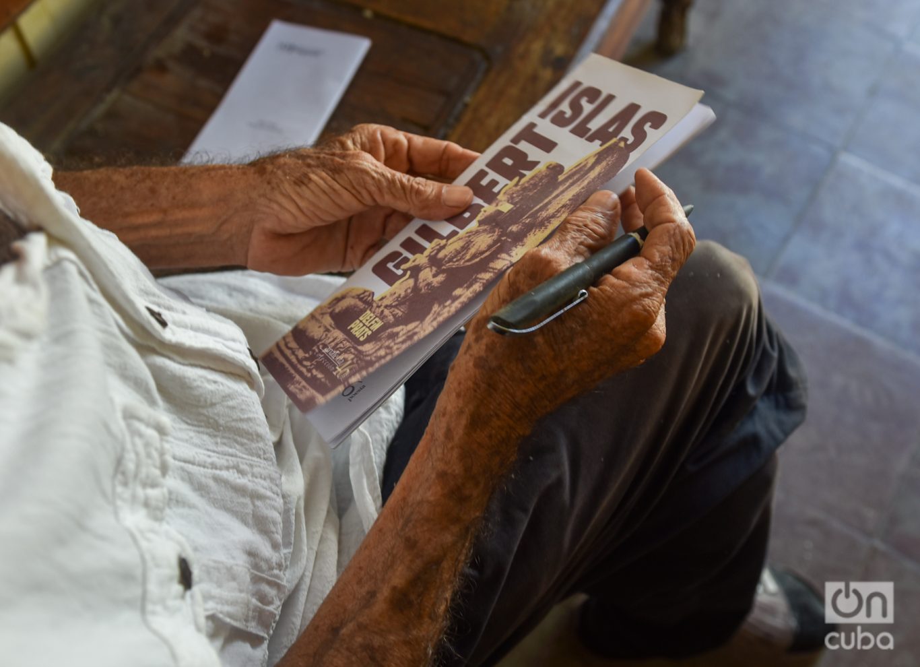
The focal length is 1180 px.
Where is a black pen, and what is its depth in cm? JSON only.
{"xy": [566, 287], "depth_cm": 63.1}
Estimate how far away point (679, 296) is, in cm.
72.9
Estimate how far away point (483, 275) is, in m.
0.723
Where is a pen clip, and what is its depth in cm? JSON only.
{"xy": [538, 325], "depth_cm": 63.2}
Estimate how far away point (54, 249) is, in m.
0.582
